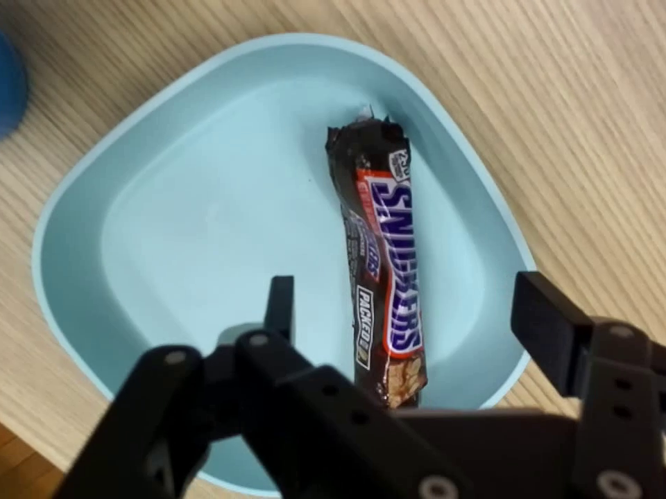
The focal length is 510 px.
i need the depth for the point at (x=452, y=52)
Measure in cm.
20.2 cm.
Looking from the camera, how much further away is the point at (x=543, y=47) than the point at (x=430, y=414)? Measure in cm.
10.1 cm.
Given the point at (x=433, y=403) and the point at (x=76, y=62), return the one farther from the camera.
The point at (x=433, y=403).
Tell me the distance between the camera and the blue dish at pixel (x=209, y=208). Measure in cm.
22.2 cm.
